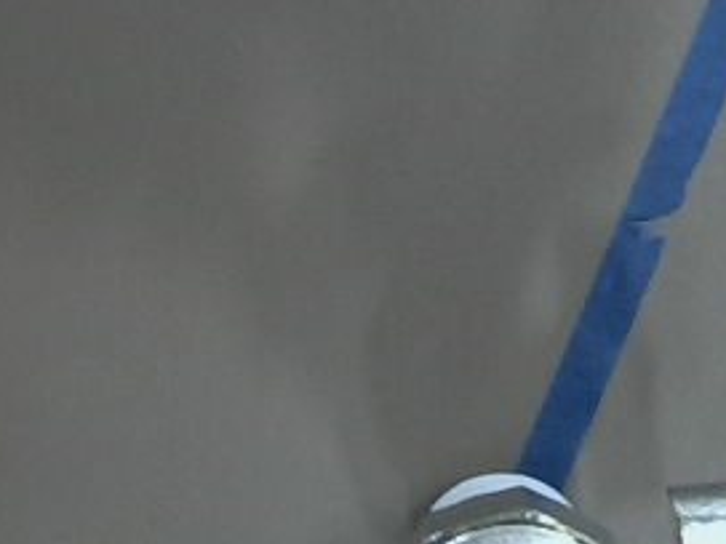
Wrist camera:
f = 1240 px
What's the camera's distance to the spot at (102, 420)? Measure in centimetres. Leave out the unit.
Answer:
24.2
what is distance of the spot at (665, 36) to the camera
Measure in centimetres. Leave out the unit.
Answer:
22.1
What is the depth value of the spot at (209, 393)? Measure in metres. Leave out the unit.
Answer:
0.239
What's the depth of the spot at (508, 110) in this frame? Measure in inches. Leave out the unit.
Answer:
8.9
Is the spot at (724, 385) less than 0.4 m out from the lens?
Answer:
Yes.
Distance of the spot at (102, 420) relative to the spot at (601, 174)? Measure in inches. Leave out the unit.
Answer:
4.1
